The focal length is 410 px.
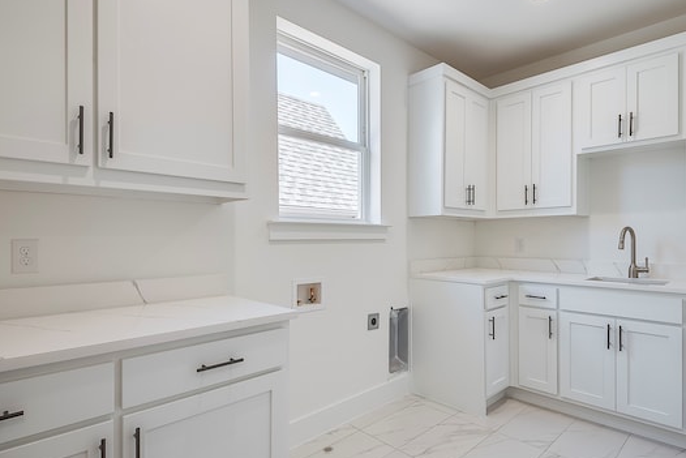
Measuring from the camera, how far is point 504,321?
2.79m

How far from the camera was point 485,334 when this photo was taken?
2.60m

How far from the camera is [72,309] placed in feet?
5.07

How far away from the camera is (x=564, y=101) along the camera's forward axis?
2917mm

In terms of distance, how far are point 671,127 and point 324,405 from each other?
106 inches

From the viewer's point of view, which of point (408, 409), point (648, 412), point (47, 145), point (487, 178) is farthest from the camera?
point (487, 178)

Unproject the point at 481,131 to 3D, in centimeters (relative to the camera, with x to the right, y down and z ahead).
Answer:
(112, -78, 325)

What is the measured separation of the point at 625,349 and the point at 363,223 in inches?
68.6

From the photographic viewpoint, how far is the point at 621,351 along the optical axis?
235cm

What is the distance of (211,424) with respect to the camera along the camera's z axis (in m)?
1.33

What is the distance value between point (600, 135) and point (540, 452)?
81.1 inches

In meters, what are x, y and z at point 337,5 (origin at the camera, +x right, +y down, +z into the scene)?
(-0.03, -1.39, 2.59)

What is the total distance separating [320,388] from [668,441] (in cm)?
201

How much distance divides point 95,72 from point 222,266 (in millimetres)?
959

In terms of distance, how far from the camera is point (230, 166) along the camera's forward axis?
1.73 meters

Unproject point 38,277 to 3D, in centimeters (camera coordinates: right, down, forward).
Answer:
(-111, 18, 150)

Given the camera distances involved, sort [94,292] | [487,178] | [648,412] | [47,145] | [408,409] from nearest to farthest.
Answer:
[47,145] < [94,292] < [648,412] < [408,409] < [487,178]

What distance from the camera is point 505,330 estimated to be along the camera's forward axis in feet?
9.20

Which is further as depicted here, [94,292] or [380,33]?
[380,33]

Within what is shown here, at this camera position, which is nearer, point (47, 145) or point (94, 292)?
point (47, 145)

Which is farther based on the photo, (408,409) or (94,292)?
(408,409)

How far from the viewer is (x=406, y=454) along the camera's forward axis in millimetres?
2154

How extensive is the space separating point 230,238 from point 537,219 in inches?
100
